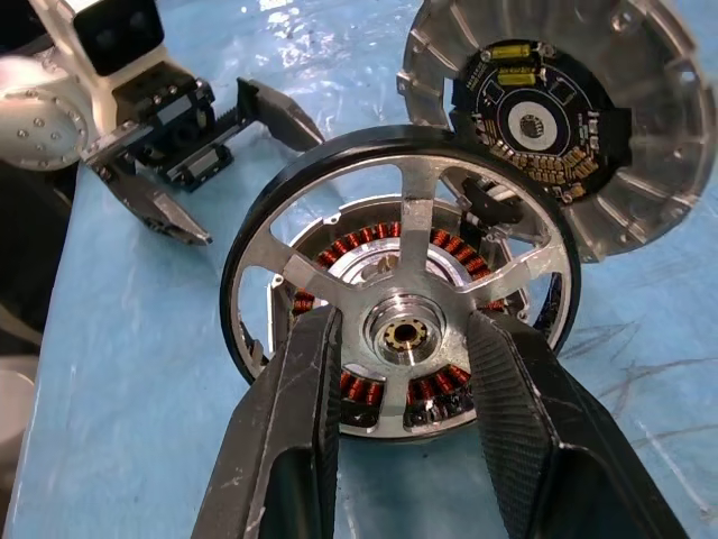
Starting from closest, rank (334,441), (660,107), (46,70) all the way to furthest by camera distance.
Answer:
(334,441) < (660,107) < (46,70)

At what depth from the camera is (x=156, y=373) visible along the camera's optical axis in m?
0.192

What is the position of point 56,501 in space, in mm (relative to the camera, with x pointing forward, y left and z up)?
(167, 113, -87)

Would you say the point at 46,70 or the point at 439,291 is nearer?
the point at 439,291

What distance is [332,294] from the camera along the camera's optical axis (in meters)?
0.101

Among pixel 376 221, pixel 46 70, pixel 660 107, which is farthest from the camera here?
pixel 46 70

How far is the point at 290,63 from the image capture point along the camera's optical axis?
1.056ft

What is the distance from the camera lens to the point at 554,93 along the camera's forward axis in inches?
4.37

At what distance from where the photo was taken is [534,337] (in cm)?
7.8

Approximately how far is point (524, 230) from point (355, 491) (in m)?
0.100

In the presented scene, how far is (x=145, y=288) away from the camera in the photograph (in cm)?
22.0

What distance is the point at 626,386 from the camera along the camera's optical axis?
160 millimetres

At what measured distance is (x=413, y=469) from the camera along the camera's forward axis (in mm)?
147

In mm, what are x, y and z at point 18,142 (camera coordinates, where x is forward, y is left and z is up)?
(256, 197, 76)

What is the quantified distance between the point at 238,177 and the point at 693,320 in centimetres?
22.9

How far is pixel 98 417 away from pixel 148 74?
0.172m

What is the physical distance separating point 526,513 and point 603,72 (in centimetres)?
9.4

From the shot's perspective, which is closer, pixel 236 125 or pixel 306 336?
pixel 306 336

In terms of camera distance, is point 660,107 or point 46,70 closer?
point 660,107

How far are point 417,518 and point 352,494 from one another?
0.073 feet

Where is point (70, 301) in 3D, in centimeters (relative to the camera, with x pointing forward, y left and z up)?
(22.3, 14.5, -1.5)

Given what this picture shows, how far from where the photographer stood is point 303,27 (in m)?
0.346

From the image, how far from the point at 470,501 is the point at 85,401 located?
16.2 centimetres
